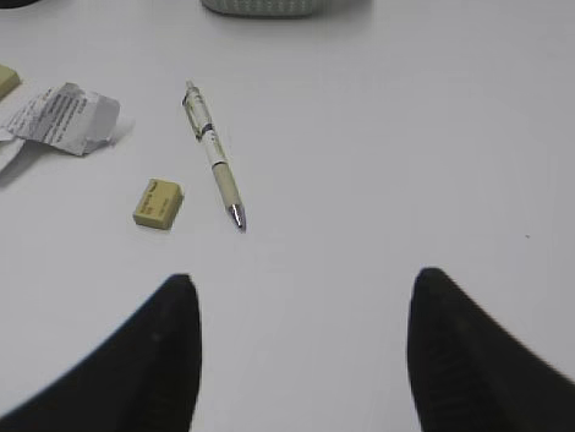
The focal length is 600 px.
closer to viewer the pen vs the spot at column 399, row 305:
The spot at column 399, row 305
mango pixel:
No mango in this image
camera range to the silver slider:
Not in view
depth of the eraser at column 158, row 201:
40.4 centimetres
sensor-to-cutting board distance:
No cutting board in this image
